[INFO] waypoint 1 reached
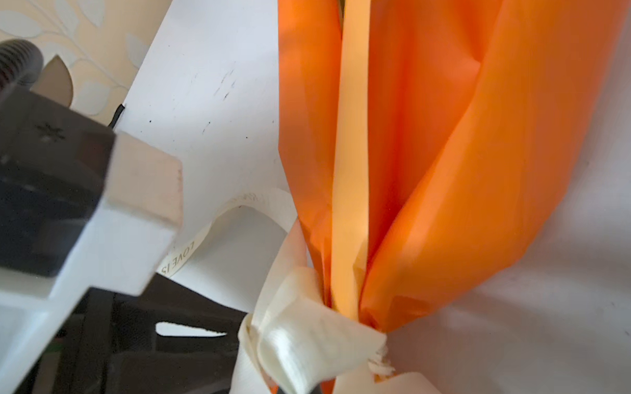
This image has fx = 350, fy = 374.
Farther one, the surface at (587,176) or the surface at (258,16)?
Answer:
the surface at (258,16)
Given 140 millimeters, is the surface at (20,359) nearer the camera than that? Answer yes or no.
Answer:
yes
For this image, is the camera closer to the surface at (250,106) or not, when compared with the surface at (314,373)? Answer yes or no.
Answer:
no
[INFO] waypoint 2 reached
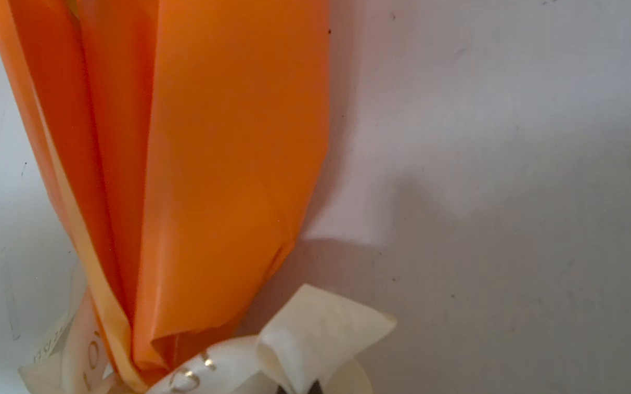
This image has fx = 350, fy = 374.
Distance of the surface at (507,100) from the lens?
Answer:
approx. 115 millimeters
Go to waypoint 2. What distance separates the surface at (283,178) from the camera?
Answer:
approx. 119 millimeters
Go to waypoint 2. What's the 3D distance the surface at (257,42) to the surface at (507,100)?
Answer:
approx. 81 millimeters
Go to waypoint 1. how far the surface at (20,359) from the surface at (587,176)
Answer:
approx. 216 millimeters
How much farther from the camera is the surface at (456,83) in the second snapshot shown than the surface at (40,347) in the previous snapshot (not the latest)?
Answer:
26 millimeters
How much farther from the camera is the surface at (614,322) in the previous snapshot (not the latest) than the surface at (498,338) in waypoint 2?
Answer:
26 millimeters
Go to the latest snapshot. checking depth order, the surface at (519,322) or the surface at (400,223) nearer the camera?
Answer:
the surface at (519,322)
